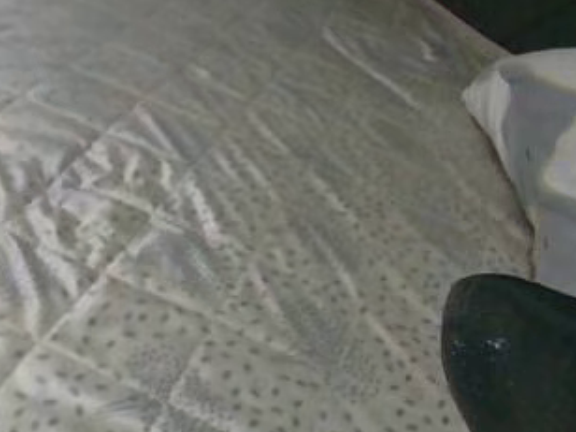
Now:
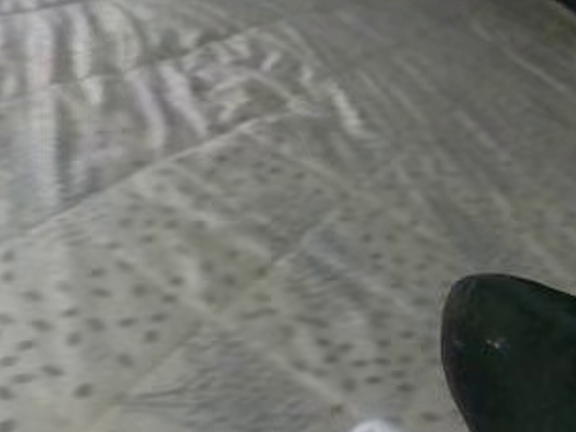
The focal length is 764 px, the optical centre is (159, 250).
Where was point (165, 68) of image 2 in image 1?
[33, 213]
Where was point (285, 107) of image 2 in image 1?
[147, 226]
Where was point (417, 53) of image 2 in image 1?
[270, 102]
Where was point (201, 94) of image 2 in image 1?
[69, 236]
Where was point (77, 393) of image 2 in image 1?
out of view
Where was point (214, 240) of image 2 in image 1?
[92, 425]
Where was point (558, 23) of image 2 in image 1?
[405, 6]
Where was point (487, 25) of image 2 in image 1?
[337, 35]
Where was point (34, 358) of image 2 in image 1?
out of view
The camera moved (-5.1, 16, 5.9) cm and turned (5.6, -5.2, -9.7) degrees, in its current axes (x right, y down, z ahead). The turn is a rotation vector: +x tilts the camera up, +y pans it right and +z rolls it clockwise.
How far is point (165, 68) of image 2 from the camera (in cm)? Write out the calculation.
Match in image 1: (33, 213)
Lens distortion: small
With the camera's turn undone = (33, 213) rotated by (-5.6, 5.2, 9.7) degrees = (105, 273)
Parallax in y = 273 - 68 = 205 px
Pixels from centre = 273 - 250 = 23 px
Depth = (focal length * move down - pixels from centre * move ahead) / parallax = (764 * 16 - 23 * 5.9) / 205 = (12224 - 135.7) / 205 = 12088.3 / 205 = 59.0 cm
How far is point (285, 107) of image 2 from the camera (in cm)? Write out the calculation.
Match in image 1: (147, 226)
Lens distortion: small
With the camera's turn undone = (147, 226) rotated by (-5.6, 5.2, 9.7) degrees = (214, 305)
Parallax in y = 305 - 107 = 198 px
Pixels from centre = 305 - 250 = 55 px
Depth = (focal length * move down - pixels from centre * move ahead) / parallax = (764 * 16 - 55 * 5.9) / 198 = (12224 - 324.5) / 198 = 11899.5 / 198 = 60.1 cm
